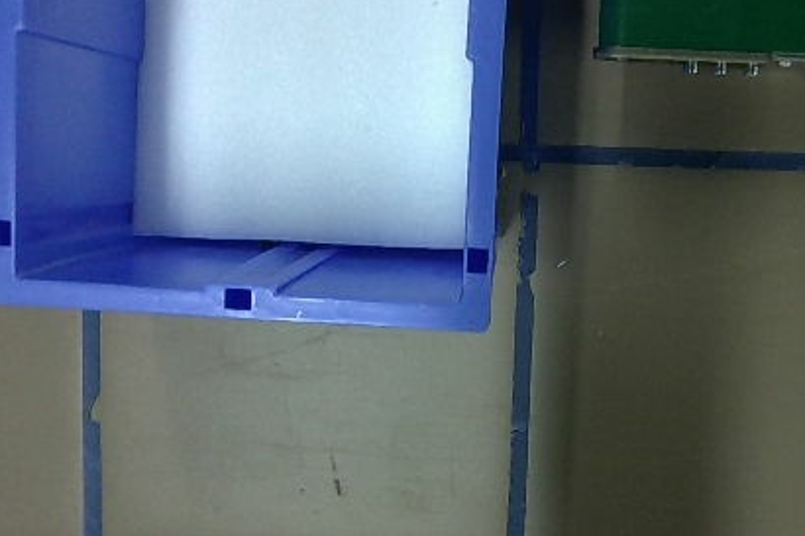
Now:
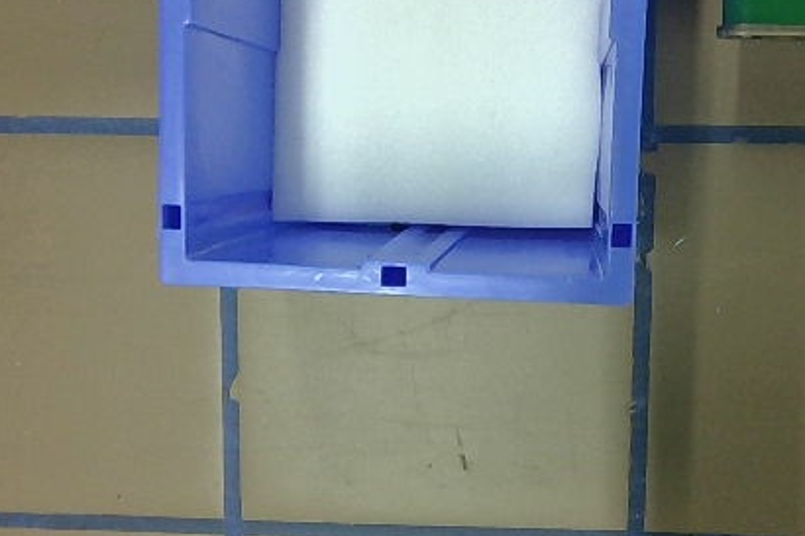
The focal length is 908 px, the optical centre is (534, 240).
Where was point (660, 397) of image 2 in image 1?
[540, 422]
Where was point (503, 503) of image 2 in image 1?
[378, 530]
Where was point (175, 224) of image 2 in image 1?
[5, 241]
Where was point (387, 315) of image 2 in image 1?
[259, 335]
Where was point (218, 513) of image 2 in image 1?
out of view
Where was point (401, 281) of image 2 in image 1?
[246, 304]
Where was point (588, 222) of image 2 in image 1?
[460, 244]
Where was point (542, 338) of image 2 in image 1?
[420, 361]
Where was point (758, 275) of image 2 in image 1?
[640, 299]
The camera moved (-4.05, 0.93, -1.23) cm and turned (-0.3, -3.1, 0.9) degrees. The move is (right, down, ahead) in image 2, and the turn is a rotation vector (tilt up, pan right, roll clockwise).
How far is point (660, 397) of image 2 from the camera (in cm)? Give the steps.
In image 1: (540, 422)
Lens distortion: small
Corrected for the turn = (540, 422) rotated by (0.3, 3.1, -0.9) degrees = (592, 417)
Disparity in x = 592 − 660 = -68 px
Pixels from centre = 592 − 534 = 58 px
Depth = (focal length × move right − pixels from centre × move ahead) ÷ disparity = (908 × (-4.05) − 58 × (-1.23)) ÷ (-68) = (-3677.4 − (-71.34)) ÷ (-68) = -3606.06 ÷ (-68) = 53.0 cm
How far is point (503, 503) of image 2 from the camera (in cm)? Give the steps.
In image 1: (378, 530)
Lens distortion: small
Corrected for the turn = (378, 530) rotated by (0.3, 3.1, -0.9) degrees = (433, 525)
Disparity in x = 433 − 503 = -70 px
Pixels from centre = 433 − 534 = -101 px
Depth = (focal length × move right − pixels from centre × move ahead) ÷ disparity = (908 × (-4.05) − (-101) × (-1.23)) ÷ (-70) = (-3677.4 − 124.23) ÷ (-70) = -3801.63 ÷ (-70) = 54.3 cm
